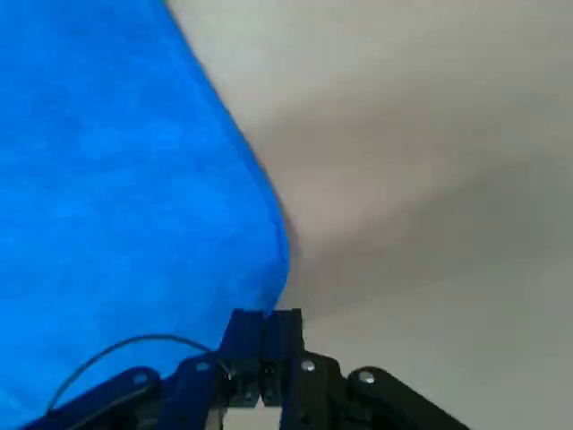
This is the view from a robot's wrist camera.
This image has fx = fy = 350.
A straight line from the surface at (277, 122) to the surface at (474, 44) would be 3.4 inches long.
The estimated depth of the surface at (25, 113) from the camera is 6.5 inches.
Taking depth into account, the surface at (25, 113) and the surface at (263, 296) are 5.9 inches apart.
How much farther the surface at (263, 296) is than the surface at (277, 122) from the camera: 1.3 inches.
